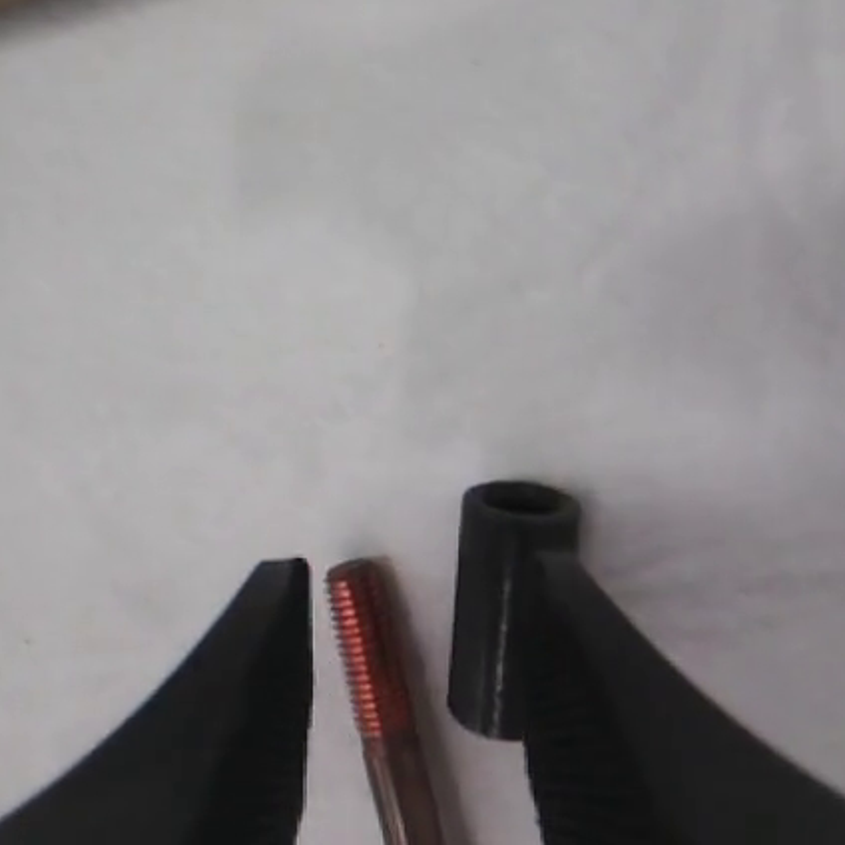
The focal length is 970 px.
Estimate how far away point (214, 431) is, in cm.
17.0
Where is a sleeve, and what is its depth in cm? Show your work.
Position in the image: (503, 614)
Edges: (503, 740), (523, 480)
Apparent span = sqrt((523 - 503)^2 + (740 - 480)^2) = 261 px
Actual span: about 3.8 cm
Distance from the camera = focal length * actual span / apparent span = 970 * 3.8 / 261 = 14.1 cm
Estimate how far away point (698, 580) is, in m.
0.149
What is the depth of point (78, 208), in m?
0.173
